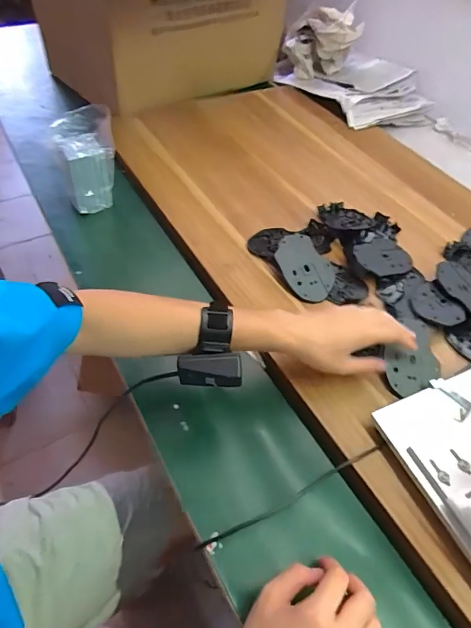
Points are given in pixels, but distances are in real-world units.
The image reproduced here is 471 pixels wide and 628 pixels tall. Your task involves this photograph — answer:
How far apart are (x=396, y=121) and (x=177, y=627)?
1.276 metres

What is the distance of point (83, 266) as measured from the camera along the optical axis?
66.2cm

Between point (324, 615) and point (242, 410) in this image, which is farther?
point (242, 410)

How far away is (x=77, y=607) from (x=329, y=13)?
4.295ft

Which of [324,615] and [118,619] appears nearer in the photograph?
[324,615]

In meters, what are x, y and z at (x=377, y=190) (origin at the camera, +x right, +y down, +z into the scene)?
(0.281, -0.243, 0.835)

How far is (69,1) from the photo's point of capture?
1.059 meters

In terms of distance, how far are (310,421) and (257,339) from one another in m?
0.134

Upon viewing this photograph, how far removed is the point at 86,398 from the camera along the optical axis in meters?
1.283

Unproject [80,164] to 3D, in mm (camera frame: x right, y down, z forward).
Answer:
(-247, -239, 662)

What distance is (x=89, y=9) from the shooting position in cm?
104.4

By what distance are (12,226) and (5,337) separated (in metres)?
1.711

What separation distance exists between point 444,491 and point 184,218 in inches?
21.53

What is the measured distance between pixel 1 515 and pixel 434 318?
68.1 centimetres

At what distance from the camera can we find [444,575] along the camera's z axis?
44.3 cm

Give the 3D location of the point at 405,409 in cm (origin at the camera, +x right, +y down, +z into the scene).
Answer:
(20.1, 11.3, 51.0)

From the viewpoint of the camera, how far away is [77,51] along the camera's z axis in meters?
1.263

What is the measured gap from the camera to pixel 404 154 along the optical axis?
3.111 feet

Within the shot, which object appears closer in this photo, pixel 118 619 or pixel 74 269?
pixel 74 269

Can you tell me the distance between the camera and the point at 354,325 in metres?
0.506

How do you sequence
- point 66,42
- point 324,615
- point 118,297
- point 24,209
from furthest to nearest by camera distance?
point 24,209 → point 66,42 → point 118,297 → point 324,615

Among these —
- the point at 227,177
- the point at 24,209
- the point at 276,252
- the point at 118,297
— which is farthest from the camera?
the point at 24,209

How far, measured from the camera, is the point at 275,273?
66.6 cm
